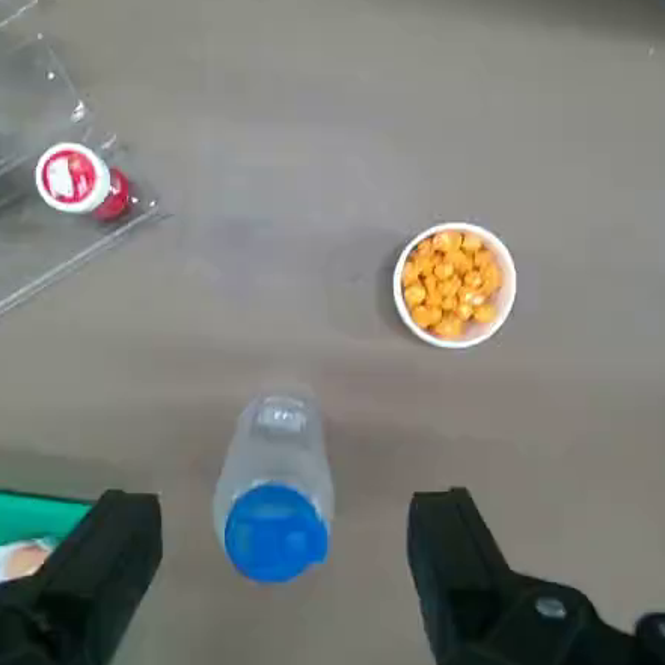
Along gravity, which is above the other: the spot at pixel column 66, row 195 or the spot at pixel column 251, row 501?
It's the spot at pixel column 251, row 501.
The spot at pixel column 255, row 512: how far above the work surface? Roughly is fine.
Its height is 25 centimeters.
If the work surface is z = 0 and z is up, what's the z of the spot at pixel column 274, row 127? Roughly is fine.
Its height is 0 centimeters.
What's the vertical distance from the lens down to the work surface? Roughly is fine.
It's 61 centimeters up.
